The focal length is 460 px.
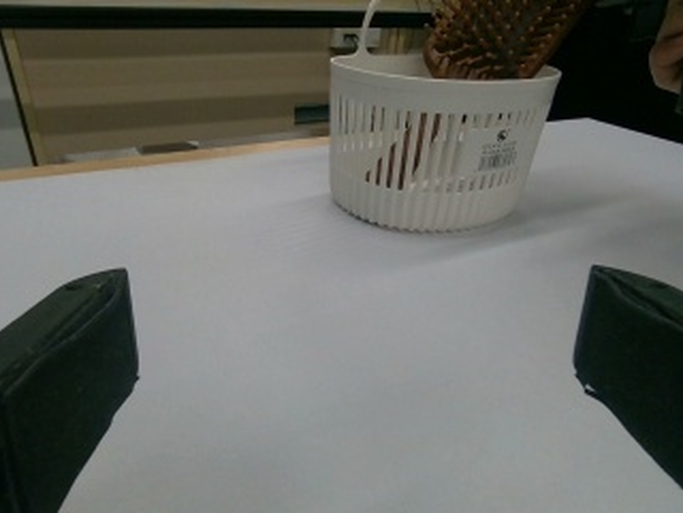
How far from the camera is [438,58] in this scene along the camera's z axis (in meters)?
0.34

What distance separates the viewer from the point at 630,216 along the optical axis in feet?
1.23

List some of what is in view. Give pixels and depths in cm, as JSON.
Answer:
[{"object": "hairbrush", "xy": [494, 37], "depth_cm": 32.0}, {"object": "basket", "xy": [434, 161], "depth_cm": 29.5}]

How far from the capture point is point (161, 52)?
4.116 feet

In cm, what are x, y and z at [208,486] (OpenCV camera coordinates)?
(-4.5, 7.7, 15.2)

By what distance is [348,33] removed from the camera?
147.9 cm

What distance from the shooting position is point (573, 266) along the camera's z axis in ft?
0.99

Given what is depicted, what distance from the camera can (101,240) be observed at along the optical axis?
287mm

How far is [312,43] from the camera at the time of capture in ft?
4.81

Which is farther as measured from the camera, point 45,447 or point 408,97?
point 408,97

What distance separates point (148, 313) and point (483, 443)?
0.16m

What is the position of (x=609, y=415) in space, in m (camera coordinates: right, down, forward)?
(0.108, 0.065, 0.196)

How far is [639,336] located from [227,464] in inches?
5.28

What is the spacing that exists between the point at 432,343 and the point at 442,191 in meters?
0.12

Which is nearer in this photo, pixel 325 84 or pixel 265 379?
pixel 265 379

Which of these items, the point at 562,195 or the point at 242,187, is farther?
the point at 562,195

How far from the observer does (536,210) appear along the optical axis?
0.37 m

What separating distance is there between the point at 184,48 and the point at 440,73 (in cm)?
116.9
